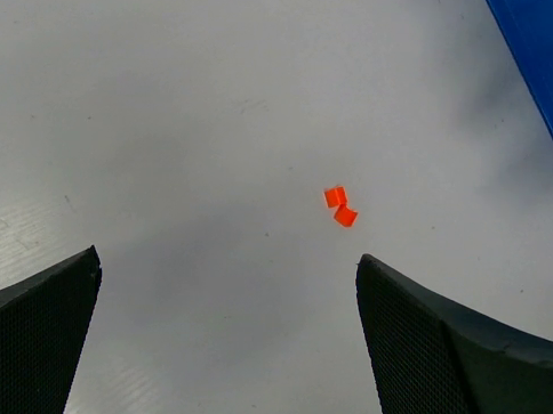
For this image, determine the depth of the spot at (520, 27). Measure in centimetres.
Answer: Looks like 51.6cm.
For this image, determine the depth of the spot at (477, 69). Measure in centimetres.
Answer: Looks like 51.3cm.
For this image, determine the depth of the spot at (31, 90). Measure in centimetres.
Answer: Looks like 31.9cm.
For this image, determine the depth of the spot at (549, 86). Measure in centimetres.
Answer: Looks like 52.4cm.
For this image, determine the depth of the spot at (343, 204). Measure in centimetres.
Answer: Looks like 41.9cm.
